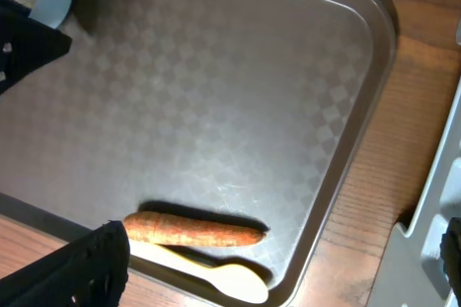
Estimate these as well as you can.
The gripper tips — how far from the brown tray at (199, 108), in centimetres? Something like 20.5 cm.
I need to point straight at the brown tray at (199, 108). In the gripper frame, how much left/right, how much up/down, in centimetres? Shift 7.1 cm to the left and 2.7 cm down.
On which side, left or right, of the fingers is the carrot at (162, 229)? Left, no doubt.
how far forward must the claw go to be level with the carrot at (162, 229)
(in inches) Approx. 5.7 in.
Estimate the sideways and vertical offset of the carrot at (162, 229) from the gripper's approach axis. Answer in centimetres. The alignment correction needed for the carrot at (162, 229) in the end effector's frame is 10.3 cm to the left and 12.2 cm down.
